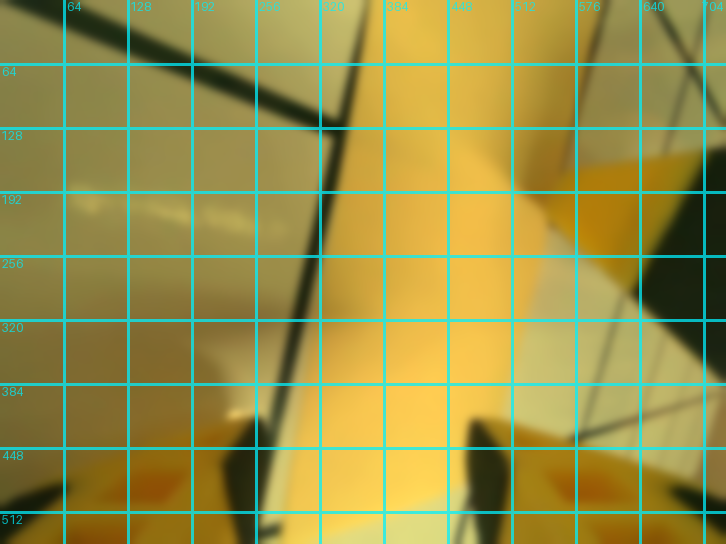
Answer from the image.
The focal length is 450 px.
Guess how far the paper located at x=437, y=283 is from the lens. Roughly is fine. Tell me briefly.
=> Looks like 0.13 m.
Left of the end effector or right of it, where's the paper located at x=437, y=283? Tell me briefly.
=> My answer: right.
